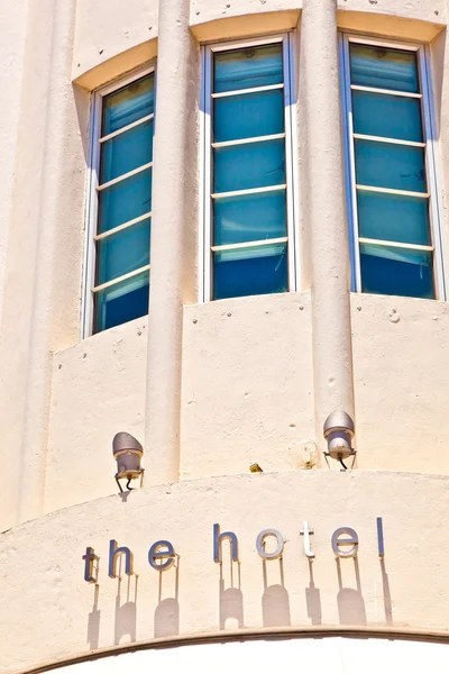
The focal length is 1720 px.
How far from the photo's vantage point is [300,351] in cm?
1259

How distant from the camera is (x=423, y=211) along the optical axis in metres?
13.7

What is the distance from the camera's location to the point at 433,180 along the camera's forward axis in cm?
1375

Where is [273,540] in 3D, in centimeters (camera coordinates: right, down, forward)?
(32, 135, 1135)

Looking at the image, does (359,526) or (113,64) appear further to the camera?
(113,64)

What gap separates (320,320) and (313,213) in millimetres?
915

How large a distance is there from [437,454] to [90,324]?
3228 mm

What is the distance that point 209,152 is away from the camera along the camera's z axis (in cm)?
1385

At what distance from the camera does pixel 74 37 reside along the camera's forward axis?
49.3ft

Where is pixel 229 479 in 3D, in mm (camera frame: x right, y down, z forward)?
(34, 965, 11672)

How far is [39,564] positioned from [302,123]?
161 inches

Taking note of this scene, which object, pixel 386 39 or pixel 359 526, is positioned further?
pixel 386 39

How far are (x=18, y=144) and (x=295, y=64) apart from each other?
2.79 m

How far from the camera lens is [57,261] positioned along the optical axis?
14078 millimetres

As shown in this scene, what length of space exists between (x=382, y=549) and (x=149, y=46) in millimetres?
5226

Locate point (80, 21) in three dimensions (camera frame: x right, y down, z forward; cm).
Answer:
(-126, -276, 1505)

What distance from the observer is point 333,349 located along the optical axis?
40.9 feet

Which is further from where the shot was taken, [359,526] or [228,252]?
[228,252]

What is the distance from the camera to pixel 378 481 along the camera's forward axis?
37.7 feet

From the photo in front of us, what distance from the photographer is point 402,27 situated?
46.6 ft

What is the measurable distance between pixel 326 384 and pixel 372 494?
1177 mm
